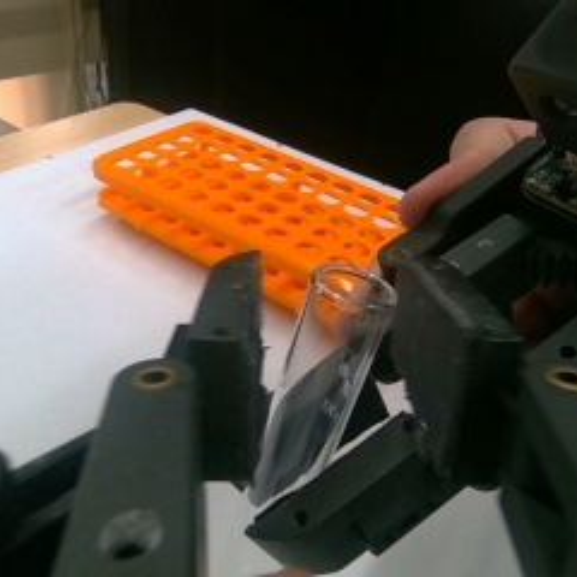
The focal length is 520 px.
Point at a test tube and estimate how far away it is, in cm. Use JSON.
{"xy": [337, 342], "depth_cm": 10.8}
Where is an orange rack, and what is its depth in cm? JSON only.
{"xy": [207, 188], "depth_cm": 36.2}
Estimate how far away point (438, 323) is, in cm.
8.3
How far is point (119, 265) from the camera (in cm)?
35.9
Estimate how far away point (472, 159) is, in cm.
15.0
